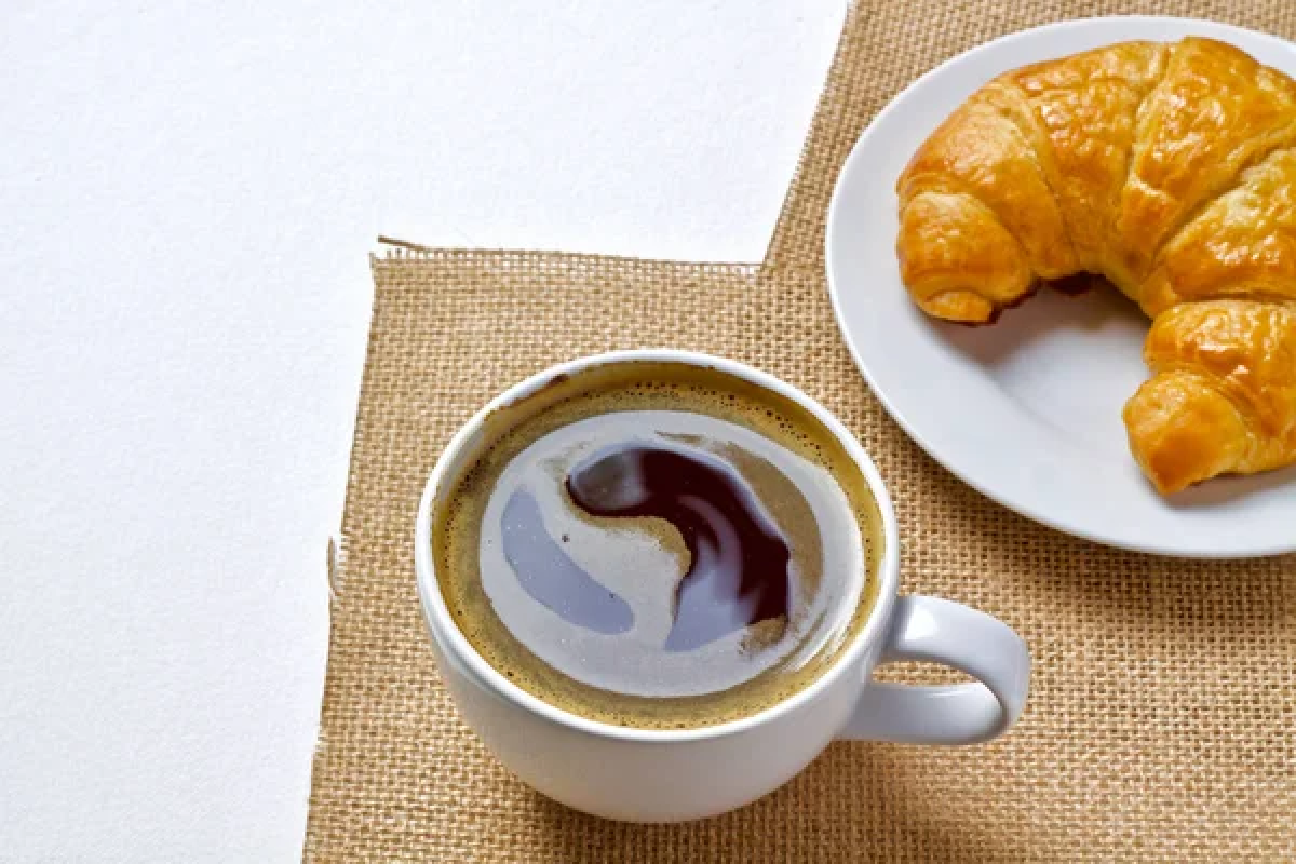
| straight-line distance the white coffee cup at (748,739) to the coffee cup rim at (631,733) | 0.022 m. |
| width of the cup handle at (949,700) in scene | 0.031 m. |
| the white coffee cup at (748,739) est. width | 0.112 m. |
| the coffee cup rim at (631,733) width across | 0.091 m. |
